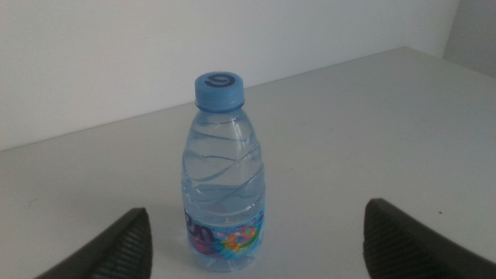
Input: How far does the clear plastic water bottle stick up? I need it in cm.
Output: 15.6 centimeters
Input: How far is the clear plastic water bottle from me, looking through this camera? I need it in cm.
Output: 24.3 centimeters
